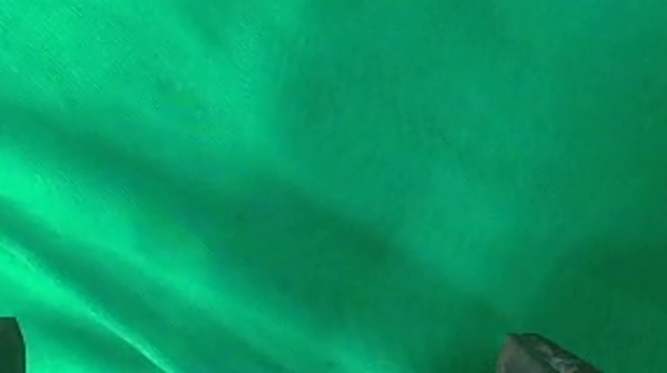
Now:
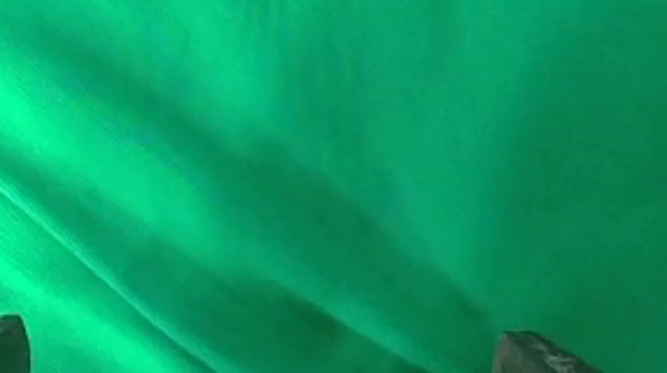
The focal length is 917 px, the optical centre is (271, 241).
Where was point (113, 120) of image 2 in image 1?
[167, 232]
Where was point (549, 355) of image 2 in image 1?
on the gripper
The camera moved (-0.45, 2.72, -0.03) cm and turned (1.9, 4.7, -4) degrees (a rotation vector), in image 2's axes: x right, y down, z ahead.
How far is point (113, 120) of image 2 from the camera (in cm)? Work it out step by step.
Same point in image 1: (167, 232)
Lens distortion: small
Without the rotation = (167, 232) rotated by (-1.9, -4.7, 4) degrees = (90, 253)
Parallax in y = 253 − 120 = 133 px
Pixels from centre = 253 − 241 = 12 px
Depth = (focal length × move down − pixels from centre × move ahead) / parallax = (917 × 2.72 − 12 × (-0.03)) / 133 = (2494.24 − (-0.36)) / 133 = 2494.6 / 133 = 18.8 cm
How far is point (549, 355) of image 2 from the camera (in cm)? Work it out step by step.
Same point in image 1: it moves with the camera, so can't triangulate
Depth by eye ≈ 12.8 cm
